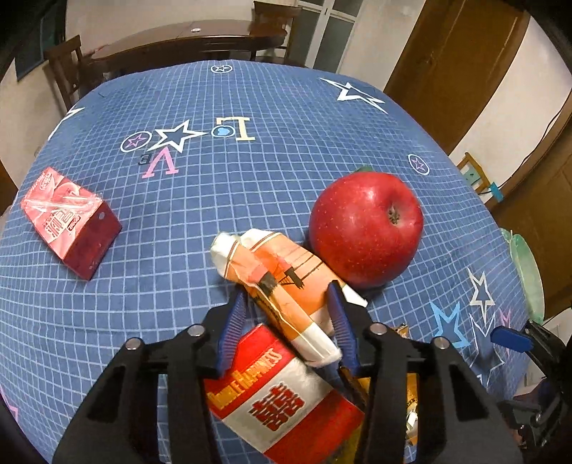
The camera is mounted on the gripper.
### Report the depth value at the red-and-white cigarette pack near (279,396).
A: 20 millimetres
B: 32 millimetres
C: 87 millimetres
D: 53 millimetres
C

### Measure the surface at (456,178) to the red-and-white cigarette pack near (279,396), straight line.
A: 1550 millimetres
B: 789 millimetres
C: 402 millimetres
C

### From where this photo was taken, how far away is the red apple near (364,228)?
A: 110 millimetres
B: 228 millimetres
A

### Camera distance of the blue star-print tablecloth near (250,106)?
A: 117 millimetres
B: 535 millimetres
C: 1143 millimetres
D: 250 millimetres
D

